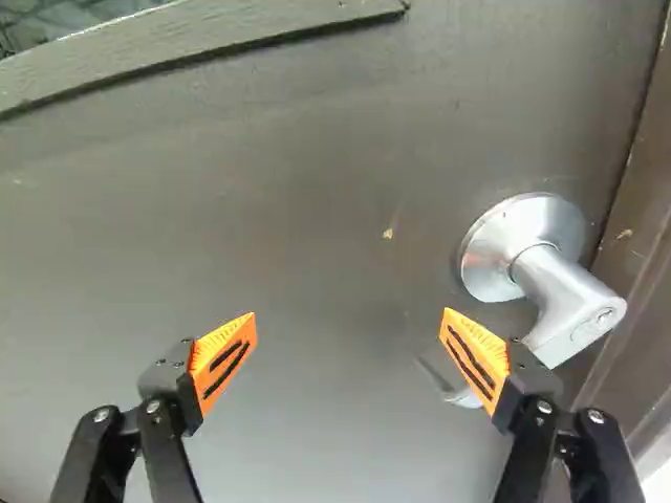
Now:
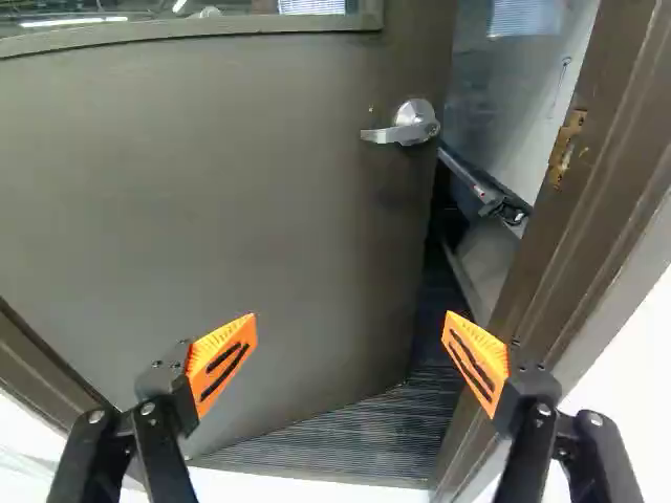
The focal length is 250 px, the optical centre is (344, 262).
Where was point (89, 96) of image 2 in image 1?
out of view
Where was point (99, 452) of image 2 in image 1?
on the gripper
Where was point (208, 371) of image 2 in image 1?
on the gripper
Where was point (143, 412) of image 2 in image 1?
on the gripper
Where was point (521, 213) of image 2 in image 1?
hidden
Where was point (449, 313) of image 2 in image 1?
moved
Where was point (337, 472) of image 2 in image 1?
out of view
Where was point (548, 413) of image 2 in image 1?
on the gripper
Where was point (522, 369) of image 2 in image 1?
on the gripper
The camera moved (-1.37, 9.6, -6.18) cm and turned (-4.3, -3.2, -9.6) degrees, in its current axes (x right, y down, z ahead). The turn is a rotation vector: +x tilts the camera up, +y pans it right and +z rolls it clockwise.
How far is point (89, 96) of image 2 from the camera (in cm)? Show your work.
Match in image 1: out of view, so can't triangulate
Depth by eye ≈ 32.7 cm
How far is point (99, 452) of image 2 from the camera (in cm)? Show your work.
Match in image 1: it moves with the camera, so can't triangulate
Depth by eye ≈ 8.6 cm
